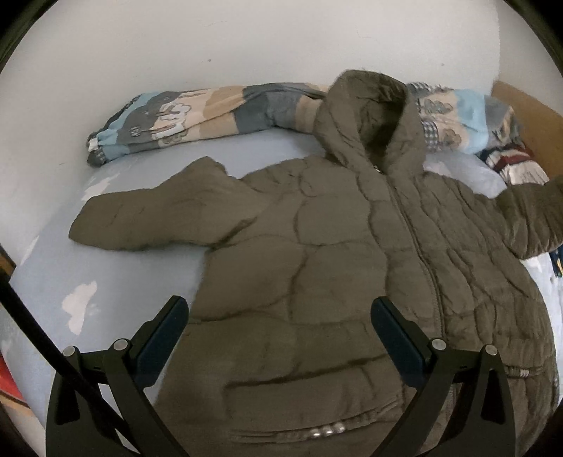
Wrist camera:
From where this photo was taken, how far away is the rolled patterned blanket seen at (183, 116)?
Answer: 0.557m
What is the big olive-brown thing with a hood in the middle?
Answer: It's a jacket with a zip down the front.
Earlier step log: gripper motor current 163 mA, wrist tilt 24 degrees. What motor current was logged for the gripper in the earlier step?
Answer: The gripper motor current was logged as 163 mA.
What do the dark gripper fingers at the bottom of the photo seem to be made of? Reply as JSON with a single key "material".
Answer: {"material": "black plastic"}
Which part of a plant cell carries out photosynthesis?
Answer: The chloroplast
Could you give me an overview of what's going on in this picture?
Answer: A hooded garment is spread out on a pale bluish-grey sheet with its sleeves stretched to the sides. Behind it lies a bunched-up patterned cloth against a light wall. Two black gripper fingers reach in from the bottom of the view.
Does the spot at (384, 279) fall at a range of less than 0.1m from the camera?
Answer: No
